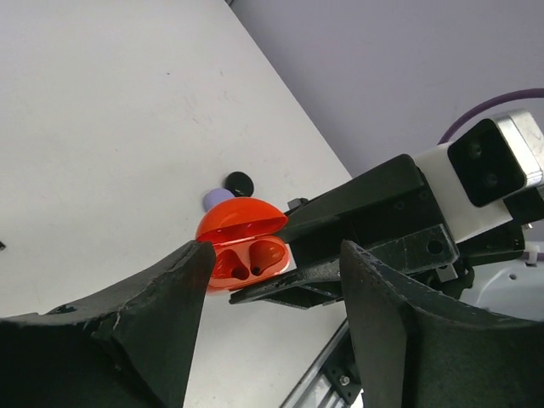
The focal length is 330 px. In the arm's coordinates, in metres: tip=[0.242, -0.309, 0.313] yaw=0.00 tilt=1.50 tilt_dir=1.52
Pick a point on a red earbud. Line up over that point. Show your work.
Red earbud: at (265, 252)
Spot straight below the gripper: (254, 259)
Offset right in the picture ≈ 0.005 m
Offset up in the picture ≈ 0.004 m
Picture right, in the arm's axes = (cos(yaw), sin(yaw)) = (cos(0.00), sin(0.00)) = (1.000, 0.000)
Picture up, in the arm's axes = (-sin(yaw), cos(yaw)) = (0.000, 1.000)
Move = offset right · picture right + offset up · picture up = 0.005 · (1.000, 0.000) + 0.004 · (0.000, 1.000) = (0.005, 0.004) m
Target = tip + move = (0.242, -0.309) + (0.005, 0.004) = (0.247, -0.305) m
Distance to move = √(0.005² + 0.004²) = 0.006 m
Lined up already (within 0.02 m)? 0.006 < 0.02, so yes
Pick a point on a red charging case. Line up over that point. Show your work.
Red charging case: at (240, 224)
Spot straight below the gripper: (254, 259)
Offset right in the picture ≈ -0.013 m
Offset up in the picture ≈ 0.010 m
Picture right, in the arm's axes = (cos(yaw), sin(yaw)) = (cos(0.00), sin(0.00)) = (1.000, 0.000)
Picture up, in the arm's axes = (-sin(yaw), cos(yaw)) = (0.000, 1.000)
Move = offset right · picture right + offset up · picture up = -0.013 · (1.000, 0.000) + 0.010 · (0.000, 1.000) = (-0.013, 0.010) m
Target = tip + move = (0.242, -0.309) + (-0.013, 0.010) = (0.229, -0.299) m
Distance to move = √((-0.013)² + 0.010²) = 0.016 m
Lined up already (within 0.02 m)? 0.016 < 0.02, so yes
